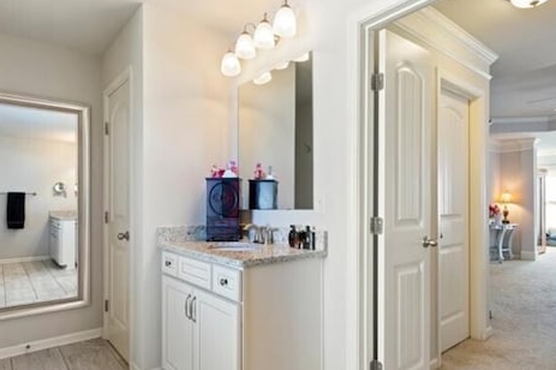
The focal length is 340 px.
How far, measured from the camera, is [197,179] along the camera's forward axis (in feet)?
8.25

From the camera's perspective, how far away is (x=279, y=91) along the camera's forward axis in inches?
91.4

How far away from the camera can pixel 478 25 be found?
274cm

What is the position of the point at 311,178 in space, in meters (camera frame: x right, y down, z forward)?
(0.20, -0.03, 2.02)

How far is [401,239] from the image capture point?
1.86 m

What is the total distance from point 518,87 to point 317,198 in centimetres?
387

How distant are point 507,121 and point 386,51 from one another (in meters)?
5.74

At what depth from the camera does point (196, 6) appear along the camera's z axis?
240 cm

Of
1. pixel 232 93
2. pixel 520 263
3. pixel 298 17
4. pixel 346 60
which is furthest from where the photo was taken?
pixel 520 263

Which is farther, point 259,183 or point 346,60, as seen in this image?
point 259,183

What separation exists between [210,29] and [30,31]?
141 centimetres

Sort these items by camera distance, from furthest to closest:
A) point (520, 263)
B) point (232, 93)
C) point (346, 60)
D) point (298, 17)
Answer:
point (520, 263) → point (232, 93) → point (298, 17) → point (346, 60)

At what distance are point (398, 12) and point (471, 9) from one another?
1.20 metres

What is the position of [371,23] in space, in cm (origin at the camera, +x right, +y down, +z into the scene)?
(46, -79, 177)

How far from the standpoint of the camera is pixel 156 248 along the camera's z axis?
7.47 ft

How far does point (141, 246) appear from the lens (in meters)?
2.27

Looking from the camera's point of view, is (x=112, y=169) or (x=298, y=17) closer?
(x=298, y=17)

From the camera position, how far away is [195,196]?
8.19ft

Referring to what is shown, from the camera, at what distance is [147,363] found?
218 cm

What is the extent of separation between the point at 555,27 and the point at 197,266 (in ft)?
10.6

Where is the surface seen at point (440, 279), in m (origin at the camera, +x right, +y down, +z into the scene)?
(1.23, 0.72, 2.56)

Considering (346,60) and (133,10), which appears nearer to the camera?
(346,60)

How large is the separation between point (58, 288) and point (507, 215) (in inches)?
328
